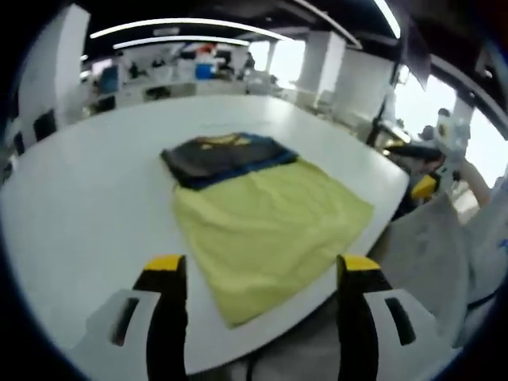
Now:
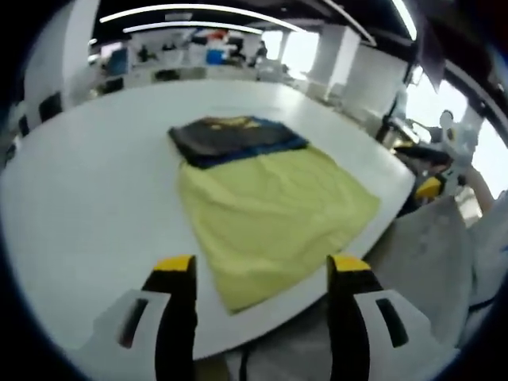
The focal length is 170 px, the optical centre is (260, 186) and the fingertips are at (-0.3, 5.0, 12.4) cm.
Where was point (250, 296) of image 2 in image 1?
[247, 311]
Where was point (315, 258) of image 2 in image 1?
[309, 271]
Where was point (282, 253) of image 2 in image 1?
[277, 268]
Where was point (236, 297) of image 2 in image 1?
[235, 312]
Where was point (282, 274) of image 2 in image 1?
[277, 288]
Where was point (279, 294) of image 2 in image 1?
[275, 308]
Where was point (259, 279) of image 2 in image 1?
[256, 294]
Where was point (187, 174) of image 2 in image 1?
[181, 196]
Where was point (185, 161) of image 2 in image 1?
[178, 184]
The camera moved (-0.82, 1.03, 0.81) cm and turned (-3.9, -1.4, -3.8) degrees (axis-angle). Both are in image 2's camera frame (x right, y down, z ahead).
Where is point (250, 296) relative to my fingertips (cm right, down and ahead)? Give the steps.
In image 1: (247, 311)
Lens distortion: too large to triangulate
Depth ≈ 15.5 cm
Right of the camera ≈ -1.1 cm
Down from the camera ≈ 11.9 cm
From the fingertips = (right, down, depth) − fingertips = (-1.1, 11.9, 15.5) − (-0.3, 5.0, 12.4) = (-0.8, 6.9, 3.1) cm
Between the fingers? no
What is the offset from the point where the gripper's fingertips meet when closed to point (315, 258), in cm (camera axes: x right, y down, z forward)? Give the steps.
In image 1: (309, 271)
Lens distortion: too large to triangulate
Depth ≈ 20.5 cm
Right of the camera ≈ 7.4 cm
Down from the camera ≈ 9.7 cm
From the fingertips = (right, down, depth) − fingertips = (7.4, 9.7, 20.5) − (-0.3, 5.0, 12.4) = (7.7, 4.7, 8.1) cm
Between the fingers? no
